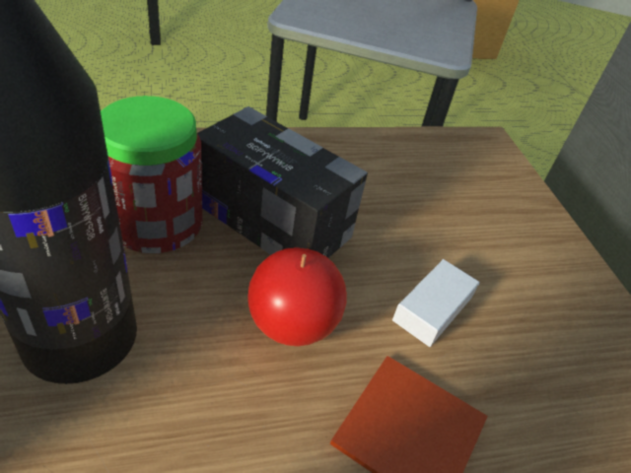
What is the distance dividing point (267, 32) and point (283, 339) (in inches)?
78.16

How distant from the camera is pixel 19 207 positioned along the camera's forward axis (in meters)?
0.244

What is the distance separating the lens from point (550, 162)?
1736 mm

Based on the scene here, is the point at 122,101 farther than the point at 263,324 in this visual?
Yes

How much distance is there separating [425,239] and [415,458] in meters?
0.207

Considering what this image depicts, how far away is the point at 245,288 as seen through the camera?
42.4 cm

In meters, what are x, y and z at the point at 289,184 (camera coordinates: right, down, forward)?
(-0.019, -0.039, 0.404)

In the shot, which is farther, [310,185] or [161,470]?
[310,185]

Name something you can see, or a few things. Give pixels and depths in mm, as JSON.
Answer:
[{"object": "box", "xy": [435, 302], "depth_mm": 411}, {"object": "tile", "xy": [408, 425], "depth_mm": 353}, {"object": "jar", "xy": [155, 171], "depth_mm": 376}]

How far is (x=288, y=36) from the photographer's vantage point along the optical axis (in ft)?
3.734

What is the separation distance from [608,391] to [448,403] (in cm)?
12.9

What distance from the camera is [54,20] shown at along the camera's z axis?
77.90 inches

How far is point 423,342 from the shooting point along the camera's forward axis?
408mm

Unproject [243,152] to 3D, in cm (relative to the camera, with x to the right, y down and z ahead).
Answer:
(-5.7, -6.6, 42.5)

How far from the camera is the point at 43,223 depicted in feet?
0.835

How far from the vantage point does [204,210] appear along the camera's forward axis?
48.0 centimetres

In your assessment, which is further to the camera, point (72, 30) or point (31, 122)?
point (72, 30)

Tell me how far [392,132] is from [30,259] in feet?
1.412
